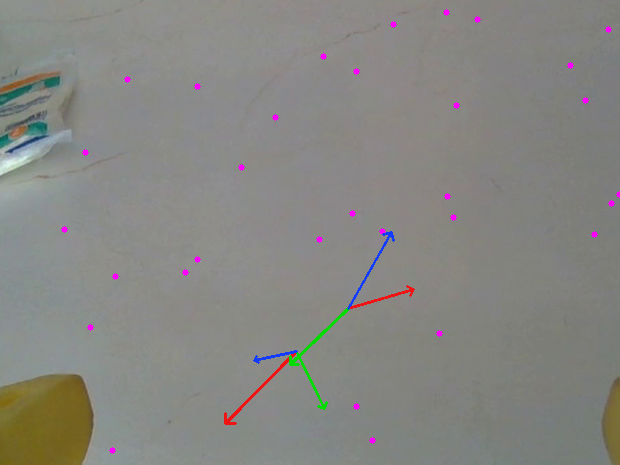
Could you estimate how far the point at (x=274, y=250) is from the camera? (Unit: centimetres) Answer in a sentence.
Looking through the camera, the point at (x=274, y=250) is about 21.8 cm away.
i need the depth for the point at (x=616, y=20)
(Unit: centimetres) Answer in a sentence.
The point at (x=616, y=20) sits 26.8 cm from the camera.
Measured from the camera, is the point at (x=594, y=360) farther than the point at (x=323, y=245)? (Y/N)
N
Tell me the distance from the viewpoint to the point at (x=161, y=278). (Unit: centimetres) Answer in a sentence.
Along the camera's viewing axis, the point at (x=161, y=278) is 22.1 cm out.
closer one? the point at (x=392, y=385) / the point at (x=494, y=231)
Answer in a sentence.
For the point at (x=392, y=385) versus the point at (x=494, y=231), closer to the camera is the point at (x=392, y=385).
